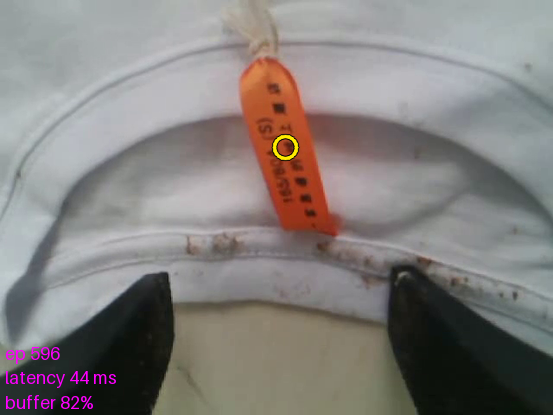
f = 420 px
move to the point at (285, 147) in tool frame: Right 1 mm, then up 45 mm, then back 1 mm
